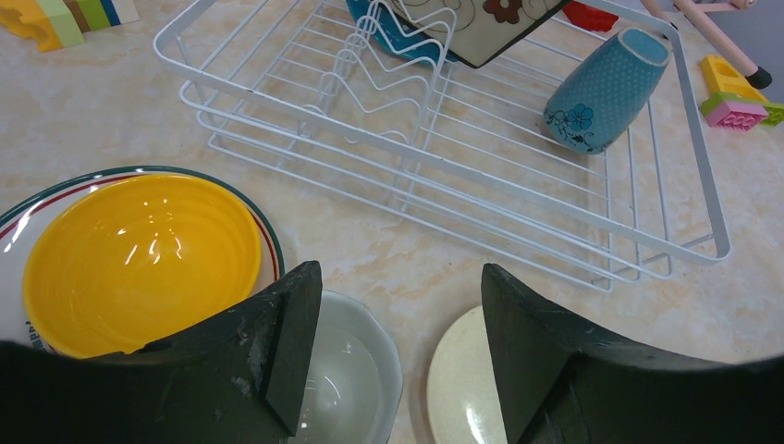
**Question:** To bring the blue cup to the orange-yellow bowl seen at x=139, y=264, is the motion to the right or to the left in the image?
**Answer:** left

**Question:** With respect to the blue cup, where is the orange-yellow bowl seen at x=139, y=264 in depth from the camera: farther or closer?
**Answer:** closer

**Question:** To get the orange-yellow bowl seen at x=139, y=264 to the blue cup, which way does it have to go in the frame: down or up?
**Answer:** up

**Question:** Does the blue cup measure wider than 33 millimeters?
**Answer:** Yes

